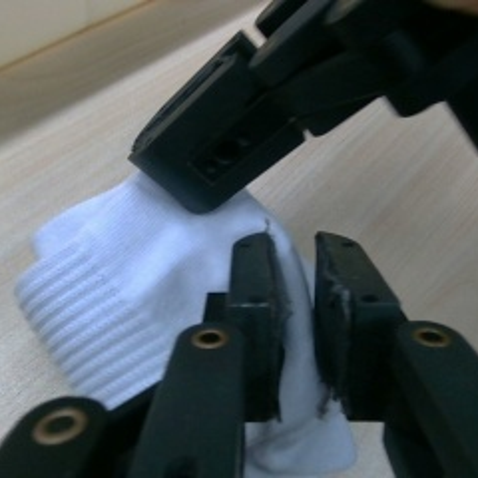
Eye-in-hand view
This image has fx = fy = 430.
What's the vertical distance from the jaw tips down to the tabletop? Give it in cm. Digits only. 4.1
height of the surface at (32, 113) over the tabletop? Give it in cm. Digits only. 0.0
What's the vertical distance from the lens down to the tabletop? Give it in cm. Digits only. 14.2
